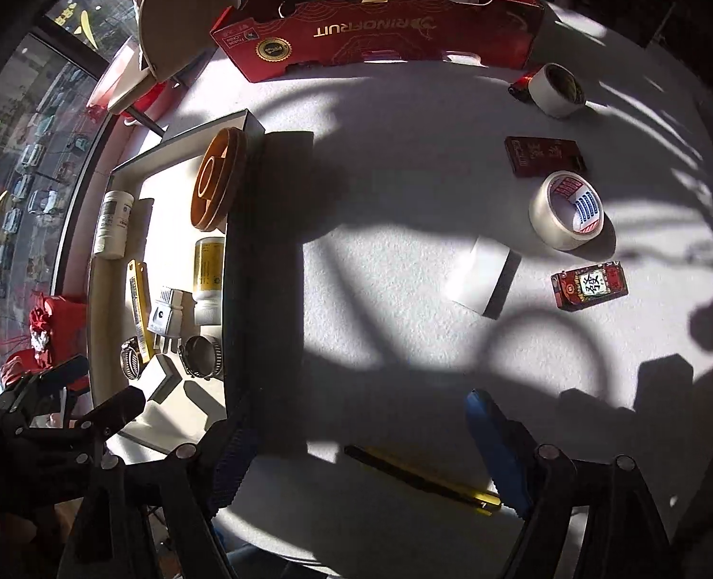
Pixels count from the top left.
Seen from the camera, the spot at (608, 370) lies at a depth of 15.7 centimetres.
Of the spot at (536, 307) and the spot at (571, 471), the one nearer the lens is the spot at (571, 471).
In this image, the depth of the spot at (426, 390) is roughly 18.5 centimetres.
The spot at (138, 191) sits 25.9 centimetres from the camera.
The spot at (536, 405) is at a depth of 16.7 centimetres.
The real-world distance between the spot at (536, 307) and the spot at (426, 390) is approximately 9.7 centimetres.
